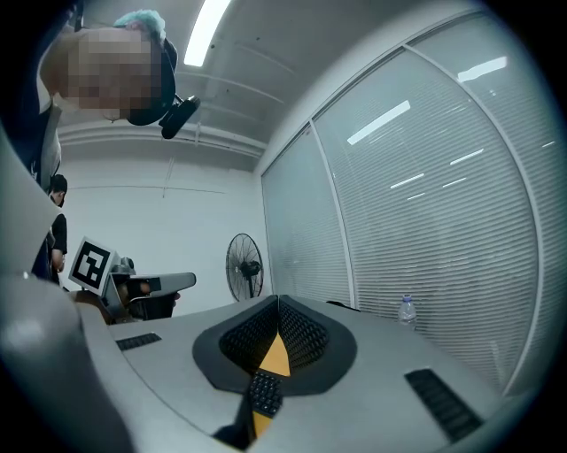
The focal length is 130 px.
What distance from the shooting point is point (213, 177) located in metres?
1.641

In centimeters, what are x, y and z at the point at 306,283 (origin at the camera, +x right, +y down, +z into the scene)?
(20.2, 49.6, 110.7)

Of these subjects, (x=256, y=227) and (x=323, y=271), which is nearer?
(x=323, y=271)

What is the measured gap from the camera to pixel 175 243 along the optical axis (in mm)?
1199

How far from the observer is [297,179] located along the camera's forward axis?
1.231 m

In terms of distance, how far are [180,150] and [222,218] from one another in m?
1.210

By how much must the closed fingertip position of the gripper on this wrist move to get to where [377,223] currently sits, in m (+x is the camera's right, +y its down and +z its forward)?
(0.537, -0.073, 0.558)

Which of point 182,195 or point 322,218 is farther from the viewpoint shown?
point 182,195

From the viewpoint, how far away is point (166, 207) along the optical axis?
1226mm

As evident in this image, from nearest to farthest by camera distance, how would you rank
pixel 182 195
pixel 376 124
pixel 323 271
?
1. pixel 376 124
2. pixel 323 271
3. pixel 182 195

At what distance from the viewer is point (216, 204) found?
5.137 ft

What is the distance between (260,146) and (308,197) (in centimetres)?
115.8

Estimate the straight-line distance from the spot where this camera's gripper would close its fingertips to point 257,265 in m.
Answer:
1.305

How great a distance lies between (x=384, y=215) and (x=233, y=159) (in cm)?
210.5

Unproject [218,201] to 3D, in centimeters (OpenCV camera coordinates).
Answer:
(-83.3, -32.6, 159.0)

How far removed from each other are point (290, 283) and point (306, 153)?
126.9 cm

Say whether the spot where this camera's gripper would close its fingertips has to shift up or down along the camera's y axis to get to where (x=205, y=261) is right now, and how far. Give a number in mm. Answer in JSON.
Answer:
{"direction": "down", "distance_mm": 326}

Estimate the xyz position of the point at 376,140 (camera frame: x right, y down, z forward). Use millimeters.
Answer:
(556, -524, 629)

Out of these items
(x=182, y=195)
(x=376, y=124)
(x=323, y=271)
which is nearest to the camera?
(x=376, y=124)

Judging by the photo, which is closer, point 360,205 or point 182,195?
point 360,205

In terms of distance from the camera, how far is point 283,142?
1.383 m

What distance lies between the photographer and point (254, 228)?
1.731 m

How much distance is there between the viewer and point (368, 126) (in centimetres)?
64.8

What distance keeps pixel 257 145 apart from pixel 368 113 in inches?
55.85

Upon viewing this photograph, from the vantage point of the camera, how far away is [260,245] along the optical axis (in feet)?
5.459

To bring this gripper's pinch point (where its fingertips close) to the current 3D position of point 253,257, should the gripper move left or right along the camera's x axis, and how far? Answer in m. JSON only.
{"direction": "left", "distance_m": 0.325}

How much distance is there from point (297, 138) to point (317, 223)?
913mm
